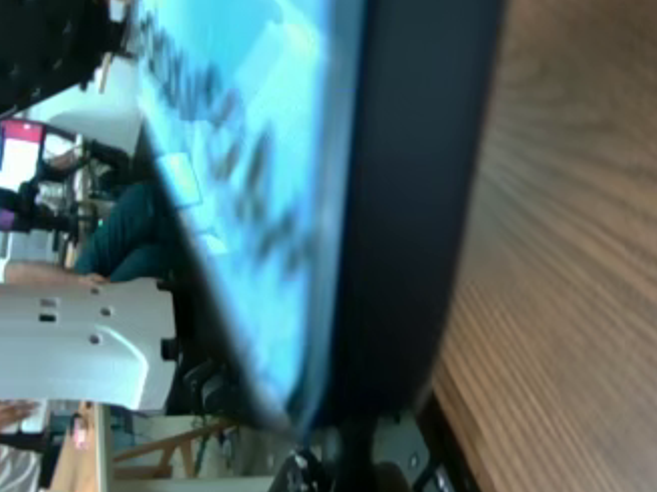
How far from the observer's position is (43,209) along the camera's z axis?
326.9 centimetres

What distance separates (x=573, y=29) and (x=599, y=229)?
0.120 meters

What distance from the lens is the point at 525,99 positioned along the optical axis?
386mm

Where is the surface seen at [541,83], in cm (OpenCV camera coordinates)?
(12.5, -9.5, 37.7)

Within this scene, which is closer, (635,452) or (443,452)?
(635,452)

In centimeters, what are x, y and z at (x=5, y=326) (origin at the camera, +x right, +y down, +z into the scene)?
(-16.5, 4.1, 34.2)

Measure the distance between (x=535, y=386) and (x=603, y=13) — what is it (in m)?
0.203

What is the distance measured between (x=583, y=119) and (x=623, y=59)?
36 mm

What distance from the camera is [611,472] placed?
29.5 cm

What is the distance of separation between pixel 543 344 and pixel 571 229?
6.3 cm

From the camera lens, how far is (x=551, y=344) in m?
0.339

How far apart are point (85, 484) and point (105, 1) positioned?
5.100ft

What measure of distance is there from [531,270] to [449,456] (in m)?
0.127

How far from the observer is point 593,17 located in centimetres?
34.8

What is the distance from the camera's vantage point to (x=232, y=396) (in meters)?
0.368

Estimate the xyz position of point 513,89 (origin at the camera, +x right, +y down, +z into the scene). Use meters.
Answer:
(0.115, -0.097, 0.398)

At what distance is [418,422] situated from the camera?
420 mm

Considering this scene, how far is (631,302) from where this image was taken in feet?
0.984

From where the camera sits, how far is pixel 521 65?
39.4 cm
